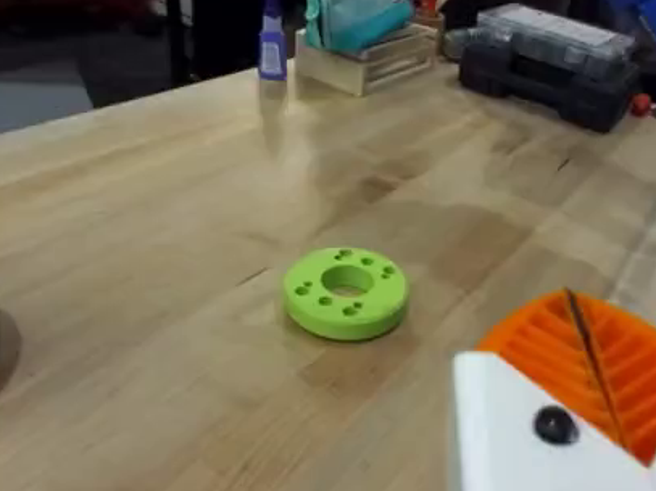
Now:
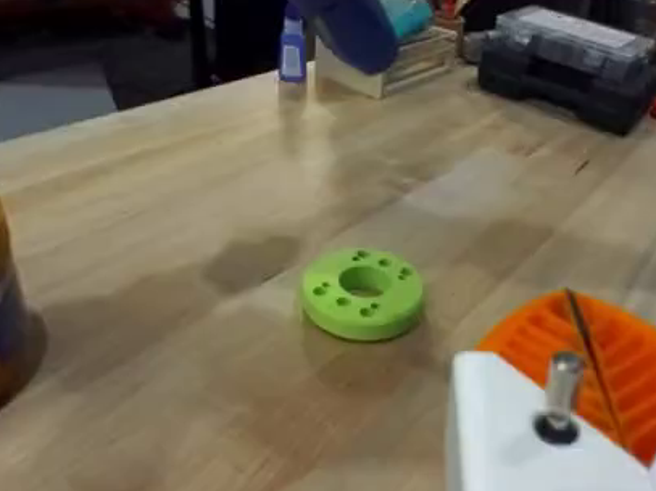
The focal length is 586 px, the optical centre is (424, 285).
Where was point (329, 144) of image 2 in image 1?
[310, 142]
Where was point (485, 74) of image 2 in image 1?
[467, 72]
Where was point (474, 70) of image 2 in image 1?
[455, 67]
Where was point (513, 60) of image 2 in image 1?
[494, 57]
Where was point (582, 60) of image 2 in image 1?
[563, 57]
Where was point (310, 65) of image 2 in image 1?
[290, 62]
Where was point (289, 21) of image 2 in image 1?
[268, 19]
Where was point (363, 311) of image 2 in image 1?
[346, 310]
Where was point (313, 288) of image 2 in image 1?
[295, 288]
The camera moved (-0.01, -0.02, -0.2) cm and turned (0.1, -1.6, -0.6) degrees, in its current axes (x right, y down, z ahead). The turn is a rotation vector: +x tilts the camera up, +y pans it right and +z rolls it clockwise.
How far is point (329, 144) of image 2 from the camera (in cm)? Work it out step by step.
In image 1: (310, 142)
Lens distortion: small
Without the rotation = (310, 142) rotated by (-0.1, 1.6, 0.6) degrees = (328, 143)
Shift in x = 328 − 329 = -1 px, too small to triangulate
Estimated depth ≈ 64.1 cm
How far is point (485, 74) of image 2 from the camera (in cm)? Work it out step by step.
In image 1: (467, 72)
Lens distortion: small
Without the rotation = (467, 72) rotated by (-0.1, 1.6, 0.6) degrees = (486, 73)
Shift in x = 486 − 485 = 1 px, too small to triangulate
Estimated depth ≈ 83.6 cm
